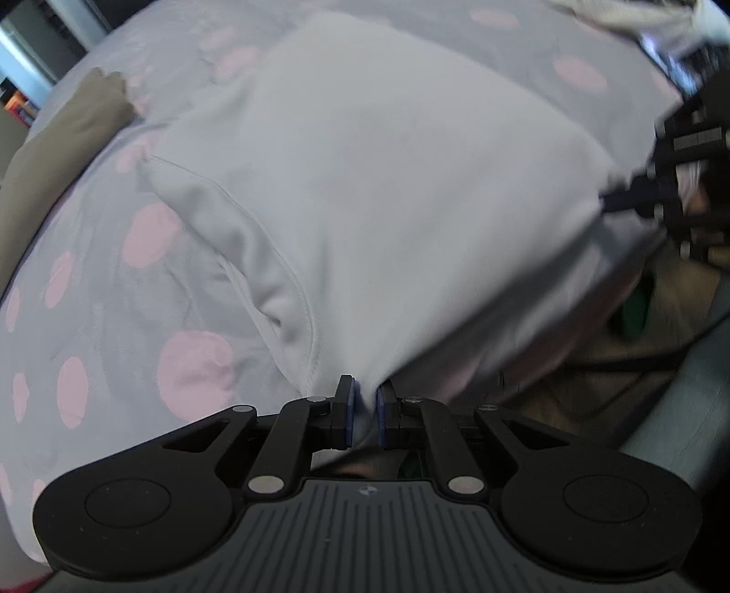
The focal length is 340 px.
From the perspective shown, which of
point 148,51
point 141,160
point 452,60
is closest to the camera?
point 452,60

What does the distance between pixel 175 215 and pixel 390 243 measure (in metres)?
0.218

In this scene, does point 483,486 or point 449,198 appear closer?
point 483,486

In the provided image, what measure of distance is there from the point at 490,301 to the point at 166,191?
0.225 meters

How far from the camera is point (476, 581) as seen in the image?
3.7 centimetres

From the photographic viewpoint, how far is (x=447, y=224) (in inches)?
6.61

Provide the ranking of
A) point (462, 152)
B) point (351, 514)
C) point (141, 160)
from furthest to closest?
point (141, 160), point (462, 152), point (351, 514)

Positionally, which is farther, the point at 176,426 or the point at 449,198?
the point at 176,426

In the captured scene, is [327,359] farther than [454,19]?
No

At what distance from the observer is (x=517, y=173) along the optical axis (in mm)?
177

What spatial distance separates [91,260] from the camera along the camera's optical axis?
0.925 feet

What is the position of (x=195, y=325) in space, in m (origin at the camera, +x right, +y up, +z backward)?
(-0.127, -0.017, -0.232)

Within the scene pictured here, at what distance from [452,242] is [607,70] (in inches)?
14.79

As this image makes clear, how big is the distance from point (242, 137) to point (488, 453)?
0.256 m

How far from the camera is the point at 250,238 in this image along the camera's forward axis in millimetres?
174

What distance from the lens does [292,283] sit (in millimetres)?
167

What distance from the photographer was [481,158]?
0.184 m

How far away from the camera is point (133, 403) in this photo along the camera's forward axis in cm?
22.4

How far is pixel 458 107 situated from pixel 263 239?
157mm

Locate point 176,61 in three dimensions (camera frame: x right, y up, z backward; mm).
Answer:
(-321, 413, -402)

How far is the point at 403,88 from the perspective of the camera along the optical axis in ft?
0.700

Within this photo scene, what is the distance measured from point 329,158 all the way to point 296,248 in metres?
0.069

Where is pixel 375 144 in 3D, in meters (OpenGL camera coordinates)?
(0.007, 0.098, -0.194)
